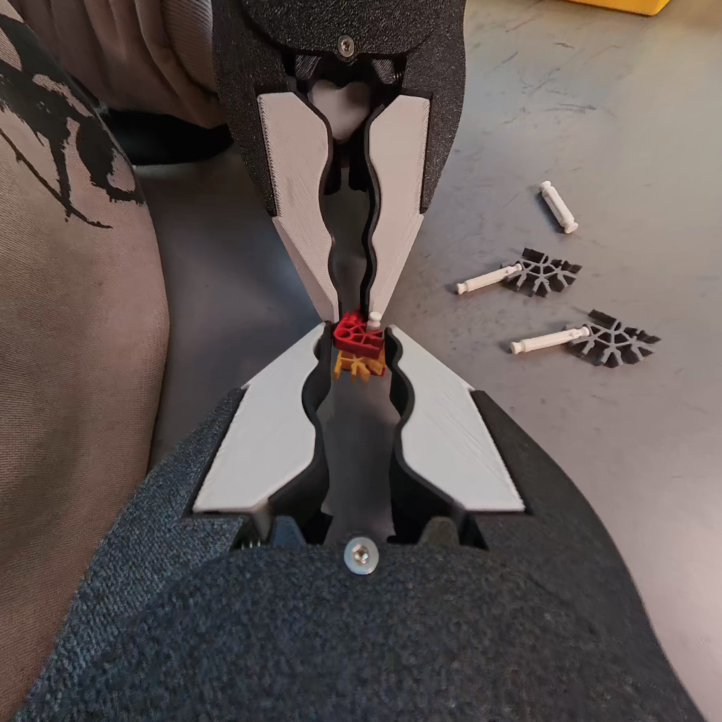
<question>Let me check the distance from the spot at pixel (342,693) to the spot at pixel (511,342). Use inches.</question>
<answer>5.8 in</answer>
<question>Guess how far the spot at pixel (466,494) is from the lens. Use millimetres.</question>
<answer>66 mm</answer>
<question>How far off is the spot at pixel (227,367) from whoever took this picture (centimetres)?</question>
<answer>18.9 cm</answer>
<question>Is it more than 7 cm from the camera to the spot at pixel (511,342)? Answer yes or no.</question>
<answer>yes</answer>
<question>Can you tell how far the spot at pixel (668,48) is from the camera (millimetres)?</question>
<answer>183 mm</answer>
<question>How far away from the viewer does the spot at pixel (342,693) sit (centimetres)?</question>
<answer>3.8 cm</answer>
